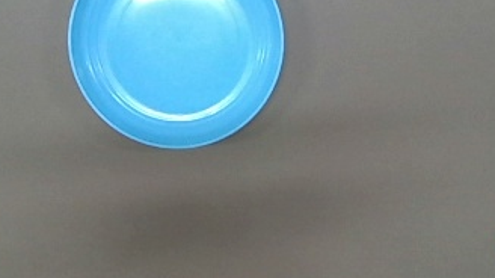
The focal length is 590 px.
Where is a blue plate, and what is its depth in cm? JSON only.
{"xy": [177, 21], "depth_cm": 55.2}
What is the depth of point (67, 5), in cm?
55.2
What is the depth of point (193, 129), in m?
0.560
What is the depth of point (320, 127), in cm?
57.7
